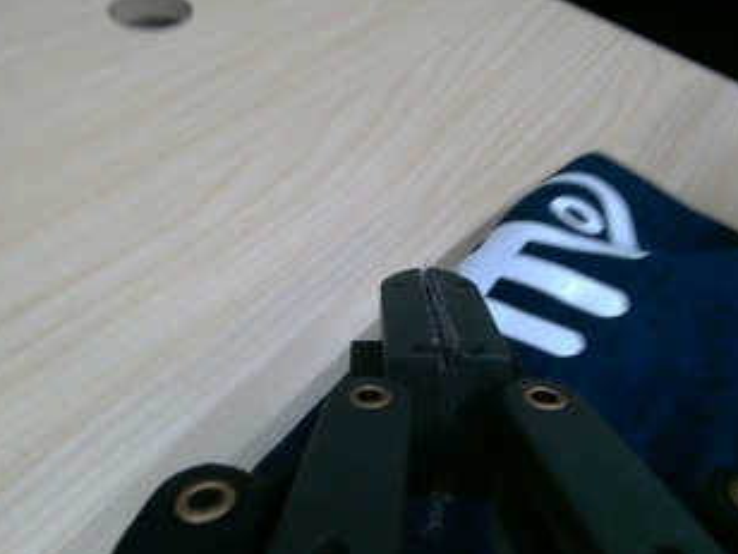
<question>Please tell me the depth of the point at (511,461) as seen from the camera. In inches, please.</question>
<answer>2.9 inches</answer>
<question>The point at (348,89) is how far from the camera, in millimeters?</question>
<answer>300 millimeters</answer>
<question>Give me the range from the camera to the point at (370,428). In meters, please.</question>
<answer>0.065 meters</answer>
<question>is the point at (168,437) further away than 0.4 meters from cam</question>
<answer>no</answer>
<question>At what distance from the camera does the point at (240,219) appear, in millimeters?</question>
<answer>233 millimeters</answer>
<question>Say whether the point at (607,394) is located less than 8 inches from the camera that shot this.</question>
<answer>yes</answer>
